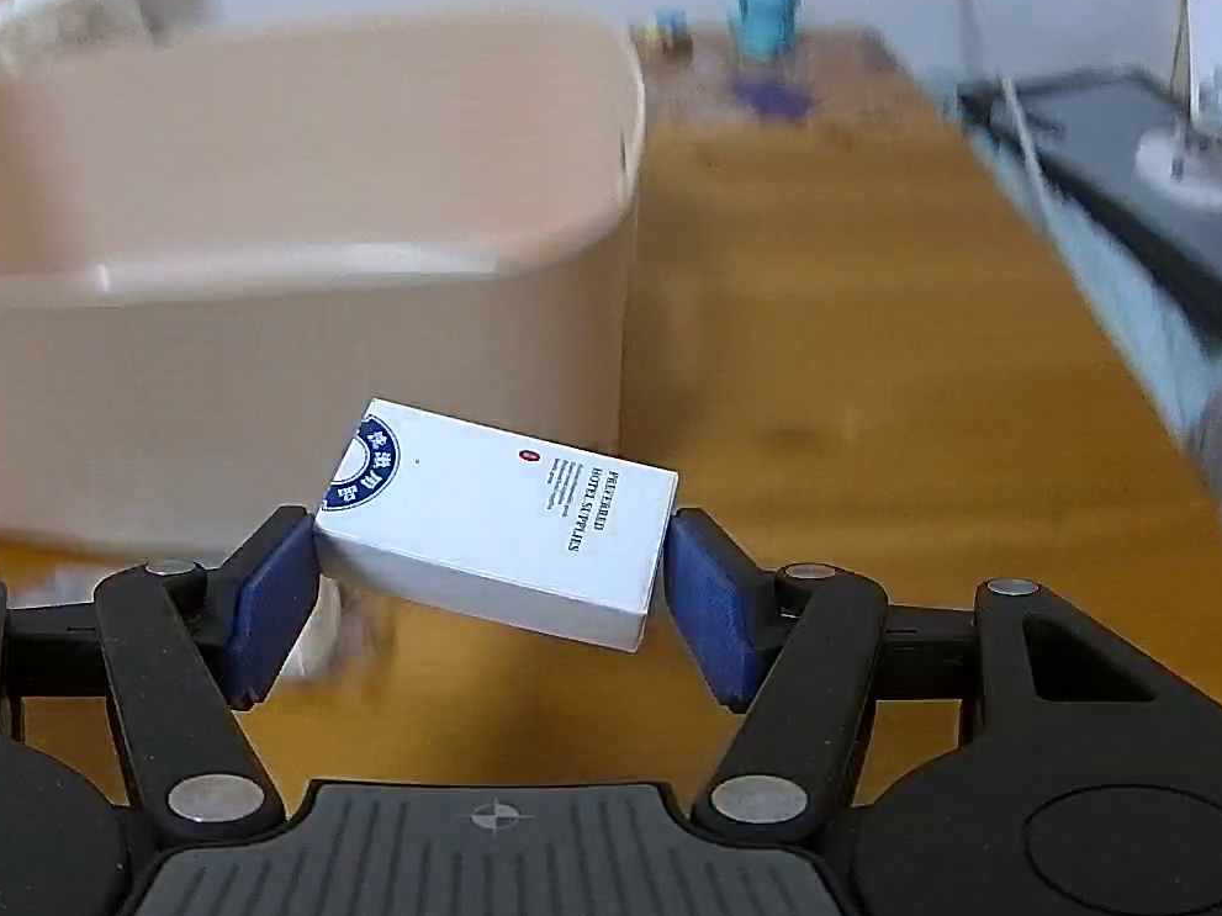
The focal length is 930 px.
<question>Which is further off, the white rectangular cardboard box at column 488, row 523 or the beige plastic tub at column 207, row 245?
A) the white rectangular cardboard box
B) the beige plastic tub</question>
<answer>B) the beige plastic tub</answer>
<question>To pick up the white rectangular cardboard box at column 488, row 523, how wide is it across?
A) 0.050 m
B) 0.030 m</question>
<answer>B) 0.030 m</answer>
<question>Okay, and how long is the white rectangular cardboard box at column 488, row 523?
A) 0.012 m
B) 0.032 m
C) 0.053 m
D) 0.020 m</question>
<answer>C) 0.053 m</answer>
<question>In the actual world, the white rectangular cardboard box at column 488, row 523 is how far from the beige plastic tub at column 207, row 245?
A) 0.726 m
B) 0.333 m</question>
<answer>B) 0.333 m</answer>
